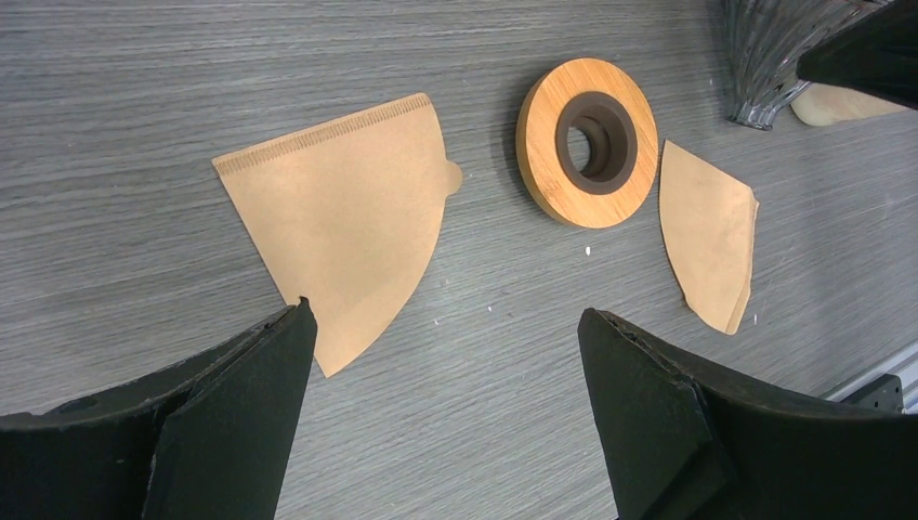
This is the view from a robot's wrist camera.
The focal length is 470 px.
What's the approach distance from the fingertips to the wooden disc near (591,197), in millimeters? 125 millimeters
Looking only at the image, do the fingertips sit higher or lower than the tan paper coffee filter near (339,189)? Lower
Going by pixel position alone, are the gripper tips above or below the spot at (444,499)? Above
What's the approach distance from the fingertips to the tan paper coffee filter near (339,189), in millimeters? 99 millimeters
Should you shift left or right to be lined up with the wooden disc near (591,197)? Right
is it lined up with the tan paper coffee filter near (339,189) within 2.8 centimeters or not No
